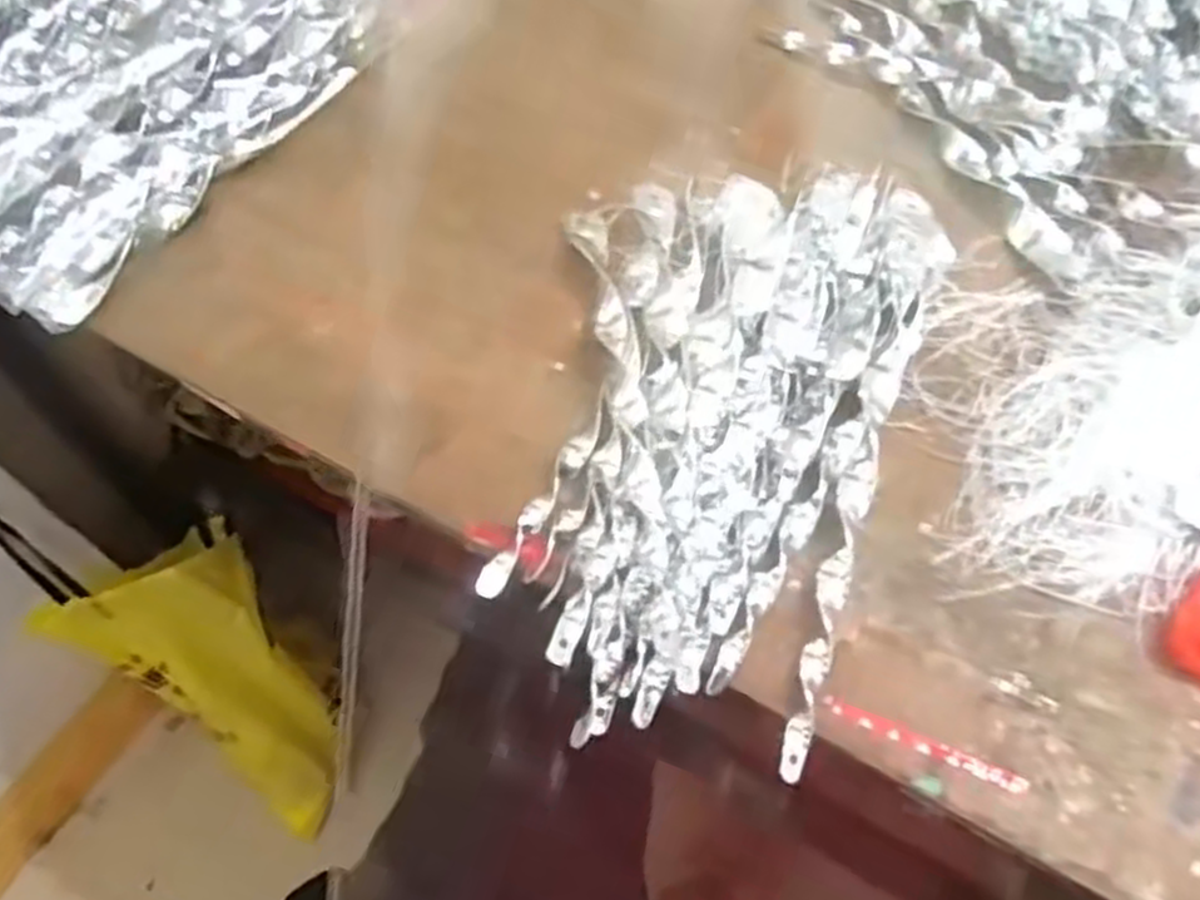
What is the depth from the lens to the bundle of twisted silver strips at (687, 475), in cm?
47.0
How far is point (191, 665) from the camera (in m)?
0.977
